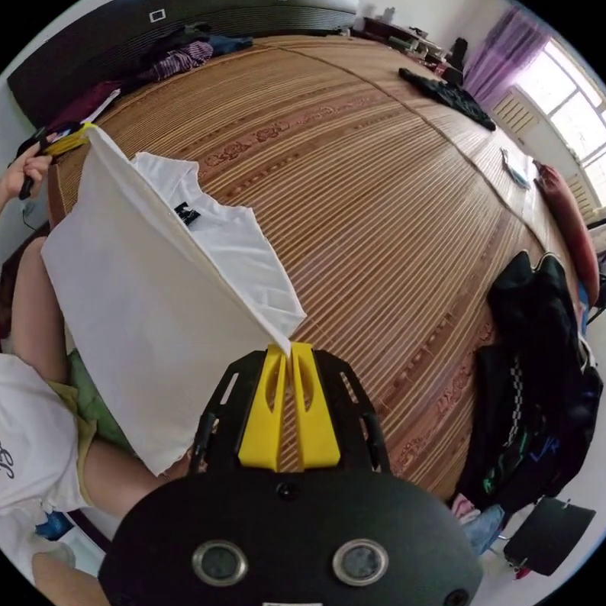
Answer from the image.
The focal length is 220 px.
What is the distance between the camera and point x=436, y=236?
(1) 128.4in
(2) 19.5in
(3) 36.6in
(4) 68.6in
2
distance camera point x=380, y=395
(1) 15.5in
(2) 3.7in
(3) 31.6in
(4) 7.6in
1
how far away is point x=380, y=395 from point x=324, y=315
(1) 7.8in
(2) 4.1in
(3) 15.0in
1
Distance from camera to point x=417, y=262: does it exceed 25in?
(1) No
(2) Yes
1
